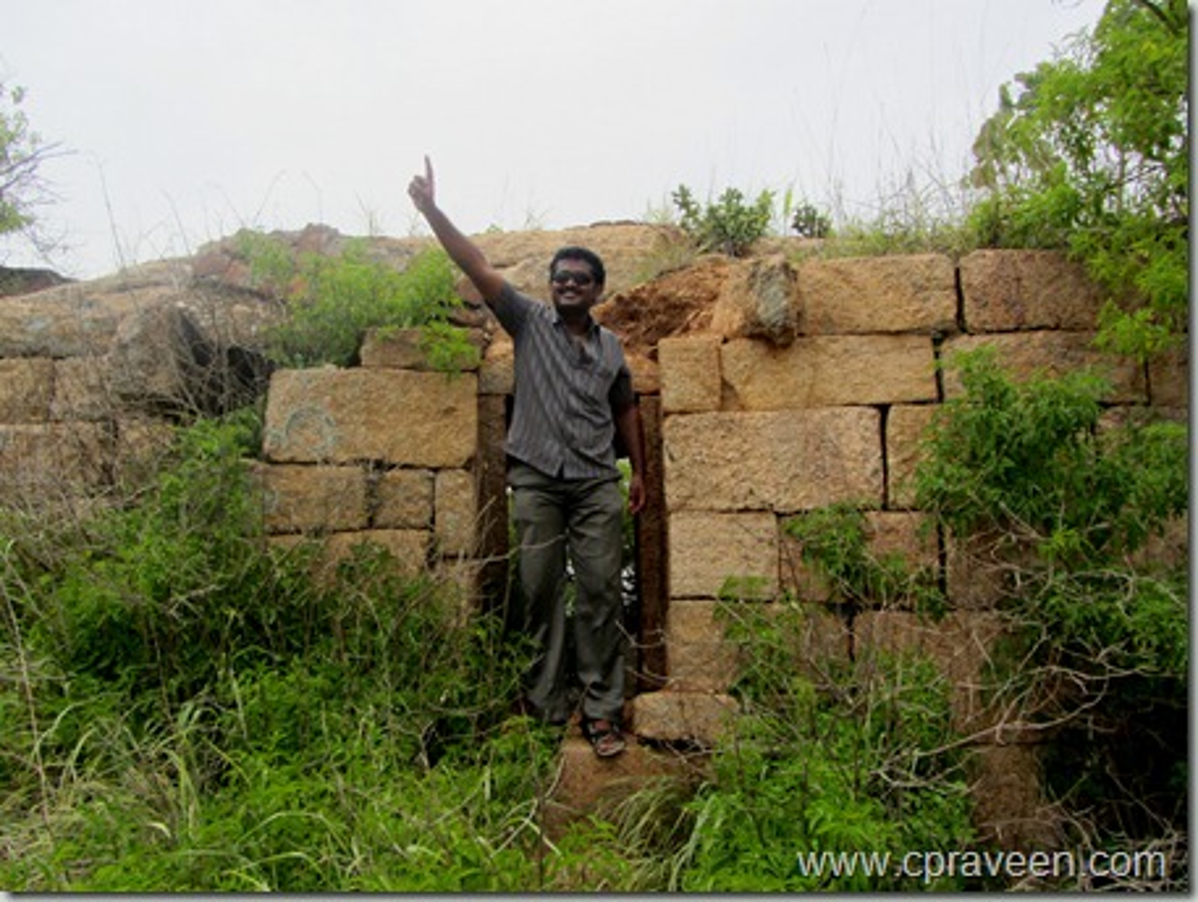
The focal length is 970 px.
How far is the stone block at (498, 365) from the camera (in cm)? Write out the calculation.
Endpoints: (498, 336), (497, 394)
Real size ≈ 32.1 cm
Size in pixels = sqrt((498 - 497)^2 + (394 - 336)^2) = 58 px
Distance = focal length * real size / size in pixels = 970 * 32.1 / 58 = 536.8 cm
